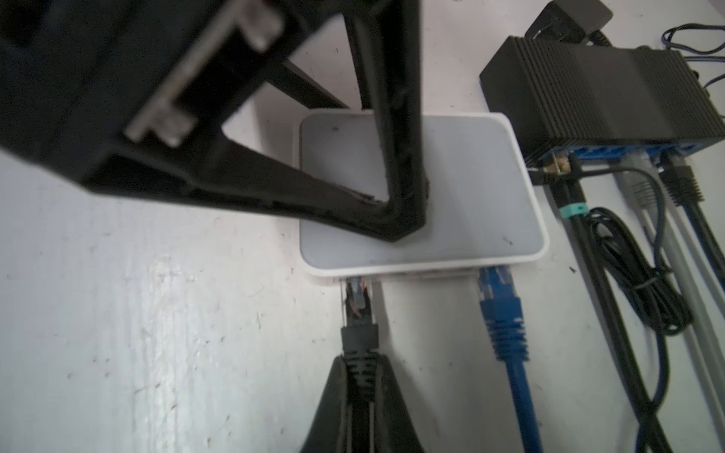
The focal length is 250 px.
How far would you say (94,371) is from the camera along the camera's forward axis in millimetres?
86

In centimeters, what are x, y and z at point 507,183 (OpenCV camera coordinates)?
(6.5, -1.6, 11.2)

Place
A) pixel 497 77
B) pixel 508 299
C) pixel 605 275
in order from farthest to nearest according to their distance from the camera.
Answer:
pixel 497 77 > pixel 605 275 > pixel 508 299

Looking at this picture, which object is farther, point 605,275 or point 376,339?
point 605,275

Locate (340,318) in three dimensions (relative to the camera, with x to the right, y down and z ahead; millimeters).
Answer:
(-9, 37, 106)

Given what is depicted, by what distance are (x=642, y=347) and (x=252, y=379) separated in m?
0.18

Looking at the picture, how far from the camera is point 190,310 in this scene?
9.7 centimetres

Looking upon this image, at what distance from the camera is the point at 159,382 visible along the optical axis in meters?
0.09

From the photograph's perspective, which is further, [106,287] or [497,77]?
[497,77]

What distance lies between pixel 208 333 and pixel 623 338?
0.18 metres

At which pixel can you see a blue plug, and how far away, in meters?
[498,298], 0.103 meters

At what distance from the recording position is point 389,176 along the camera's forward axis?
2.54 inches

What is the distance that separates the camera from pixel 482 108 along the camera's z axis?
0.17 meters

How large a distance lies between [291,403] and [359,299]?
0.142ft

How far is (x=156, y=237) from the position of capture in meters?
0.10

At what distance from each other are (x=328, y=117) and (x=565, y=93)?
0.438 ft

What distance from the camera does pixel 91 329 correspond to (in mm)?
90

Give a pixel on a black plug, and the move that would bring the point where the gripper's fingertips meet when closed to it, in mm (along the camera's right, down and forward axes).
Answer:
[357, 313], offset (0, -20, -2)

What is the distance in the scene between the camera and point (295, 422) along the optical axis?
9.1 centimetres
